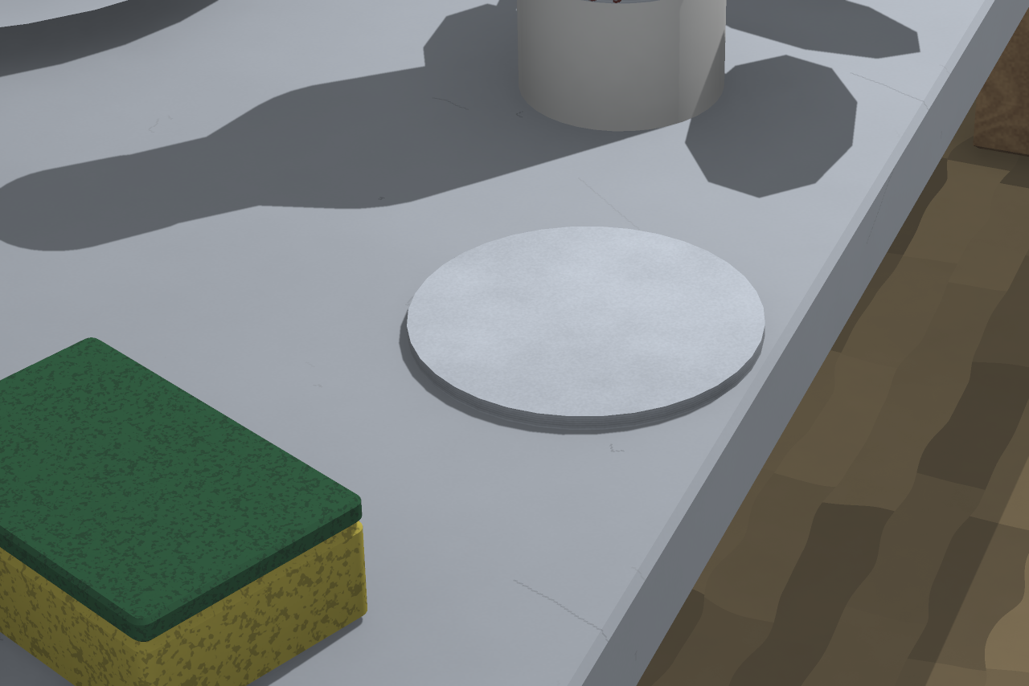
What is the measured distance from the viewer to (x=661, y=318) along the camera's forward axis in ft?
2.434

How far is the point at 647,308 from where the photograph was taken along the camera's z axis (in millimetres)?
746

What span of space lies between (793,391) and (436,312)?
0.310 ft

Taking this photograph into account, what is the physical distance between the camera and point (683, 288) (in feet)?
2.473

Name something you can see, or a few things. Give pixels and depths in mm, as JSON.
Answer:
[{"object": "coaster", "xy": [585, 328], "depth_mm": 739}]

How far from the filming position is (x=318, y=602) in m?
0.632

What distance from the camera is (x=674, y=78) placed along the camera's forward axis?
82.9 centimetres

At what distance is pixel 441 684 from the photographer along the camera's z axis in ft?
2.059

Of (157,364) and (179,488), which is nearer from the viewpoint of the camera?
(179,488)

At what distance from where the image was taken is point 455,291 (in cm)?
75.4

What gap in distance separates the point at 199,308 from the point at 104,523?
5.60 inches

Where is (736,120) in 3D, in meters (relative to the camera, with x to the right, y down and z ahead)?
(0.063, -0.063, 0.838)

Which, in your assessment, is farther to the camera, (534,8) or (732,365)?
(534,8)

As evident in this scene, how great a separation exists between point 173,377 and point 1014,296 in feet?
4.663

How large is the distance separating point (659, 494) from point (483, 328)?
79mm

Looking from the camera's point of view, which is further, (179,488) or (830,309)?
(830,309)

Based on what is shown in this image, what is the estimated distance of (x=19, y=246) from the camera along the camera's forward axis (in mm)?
786

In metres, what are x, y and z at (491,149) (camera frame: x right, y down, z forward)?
(-0.006, -0.054, 0.826)
